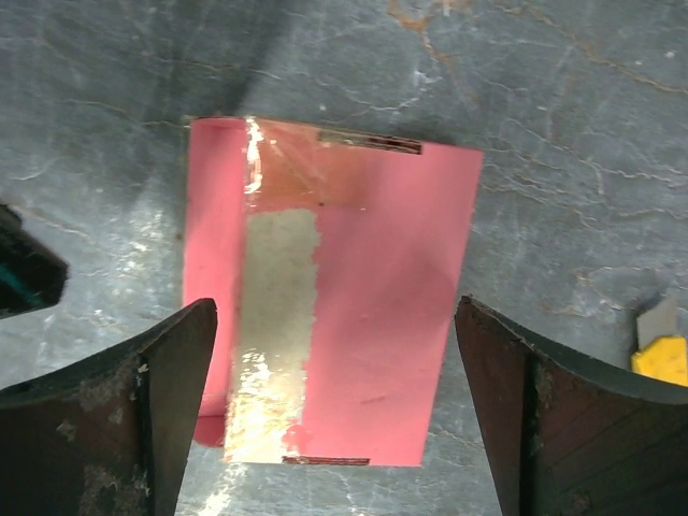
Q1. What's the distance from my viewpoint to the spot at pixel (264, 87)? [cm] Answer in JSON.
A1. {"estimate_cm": 15.7}

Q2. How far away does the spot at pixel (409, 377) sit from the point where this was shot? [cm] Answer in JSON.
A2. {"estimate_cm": 16.0}

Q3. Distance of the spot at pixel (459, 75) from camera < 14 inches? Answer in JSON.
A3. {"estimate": true}

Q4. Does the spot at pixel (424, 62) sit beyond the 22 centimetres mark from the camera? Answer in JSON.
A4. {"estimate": false}

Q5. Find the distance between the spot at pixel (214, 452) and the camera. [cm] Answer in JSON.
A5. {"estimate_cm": 19.2}

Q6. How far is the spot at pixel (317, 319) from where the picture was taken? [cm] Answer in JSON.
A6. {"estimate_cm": 15.0}

